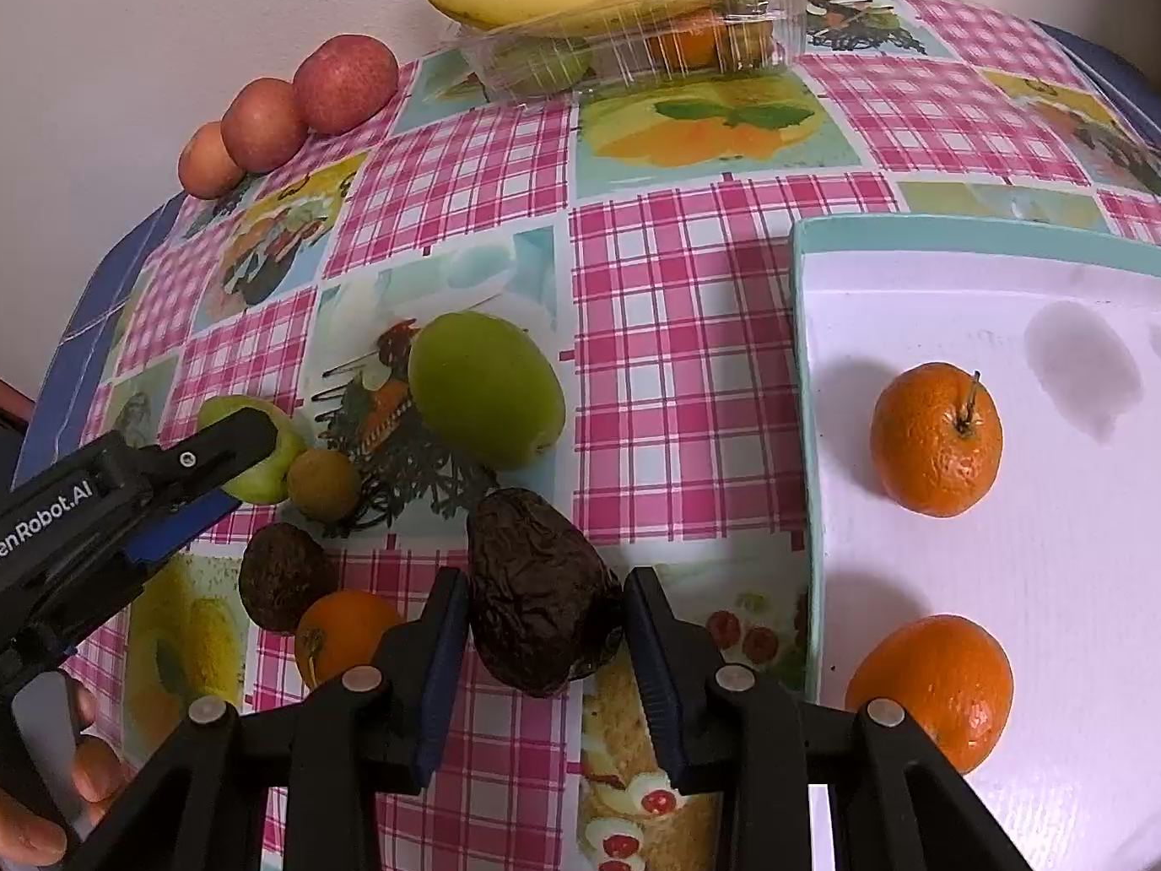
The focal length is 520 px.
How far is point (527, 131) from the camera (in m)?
0.22
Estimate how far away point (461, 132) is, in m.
0.24
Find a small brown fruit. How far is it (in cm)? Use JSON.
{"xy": [322, 484], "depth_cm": 15.7}
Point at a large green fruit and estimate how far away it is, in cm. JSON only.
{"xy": [487, 389], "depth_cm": 13.1}
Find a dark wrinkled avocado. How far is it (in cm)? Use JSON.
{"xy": [540, 592], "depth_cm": 10.5}
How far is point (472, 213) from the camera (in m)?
0.20
